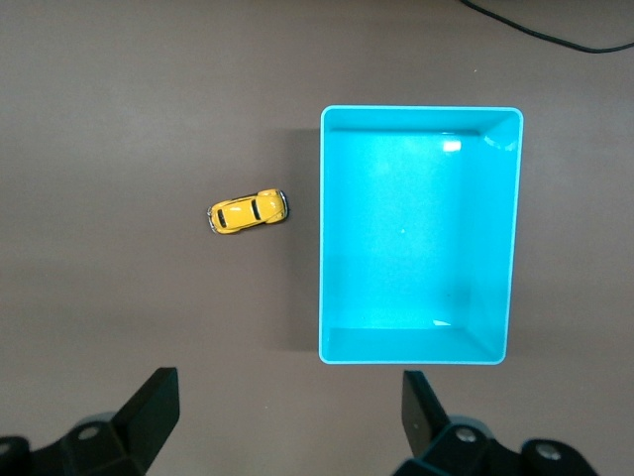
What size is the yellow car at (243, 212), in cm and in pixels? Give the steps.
Physical size ~ 11.5 cm
Opposite edges: (209, 221), (287, 202)
Size in pixels = sqrt((287 - 209)**2 + (221 - 202)**2) = 80 px
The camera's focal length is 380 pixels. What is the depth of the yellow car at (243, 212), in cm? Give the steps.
Depth = focal length * physical size / size in pixels = 380 * 11.5 / 80 = 54.6 cm
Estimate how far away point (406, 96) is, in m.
0.542
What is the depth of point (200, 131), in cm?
55.0
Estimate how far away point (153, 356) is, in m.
0.596
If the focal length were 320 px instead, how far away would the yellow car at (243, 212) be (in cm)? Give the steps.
Depth = focal length * physical size / size in pixels = 320 * 11.5 / 80 = 46.0 cm
